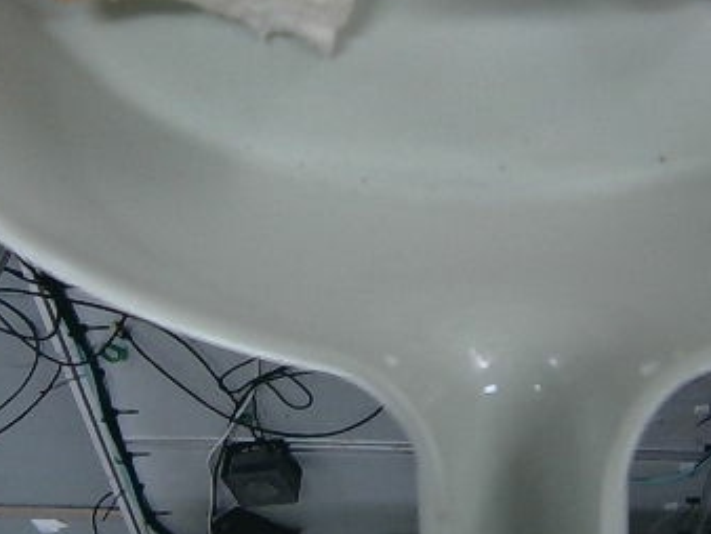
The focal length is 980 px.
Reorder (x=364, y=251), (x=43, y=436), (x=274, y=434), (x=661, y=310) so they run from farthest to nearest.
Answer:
(x=43, y=436)
(x=274, y=434)
(x=364, y=251)
(x=661, y=310)

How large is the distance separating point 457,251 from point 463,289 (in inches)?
0.52

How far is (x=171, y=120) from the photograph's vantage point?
18.9 cm

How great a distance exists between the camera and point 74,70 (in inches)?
7.28

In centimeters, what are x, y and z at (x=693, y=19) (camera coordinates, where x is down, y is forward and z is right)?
(-4.8, 18.3, 6.5)

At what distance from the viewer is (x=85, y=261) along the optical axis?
14.5 cm

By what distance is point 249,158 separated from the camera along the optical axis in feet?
0.625

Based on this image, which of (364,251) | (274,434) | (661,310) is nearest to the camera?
(661,310)

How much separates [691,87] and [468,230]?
5.2 cm

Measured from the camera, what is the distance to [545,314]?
0.153 meters

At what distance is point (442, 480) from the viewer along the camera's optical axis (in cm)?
13.7

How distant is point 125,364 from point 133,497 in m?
0.387

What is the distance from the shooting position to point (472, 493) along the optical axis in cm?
13.8

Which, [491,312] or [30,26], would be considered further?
[30,26]

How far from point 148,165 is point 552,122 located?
0.251ft

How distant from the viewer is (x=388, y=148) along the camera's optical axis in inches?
7.62

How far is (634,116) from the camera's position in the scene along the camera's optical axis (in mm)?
186

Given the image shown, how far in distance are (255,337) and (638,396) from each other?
5.5 cm

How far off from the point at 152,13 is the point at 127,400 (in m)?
1.609

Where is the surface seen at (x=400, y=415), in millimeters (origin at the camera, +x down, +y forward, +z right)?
(21, 138, 6)

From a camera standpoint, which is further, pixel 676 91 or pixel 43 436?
pixel 43 436

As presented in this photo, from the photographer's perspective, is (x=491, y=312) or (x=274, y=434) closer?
(x=491, y=312)

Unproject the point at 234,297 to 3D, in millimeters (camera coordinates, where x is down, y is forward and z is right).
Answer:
(5, 153, -18)
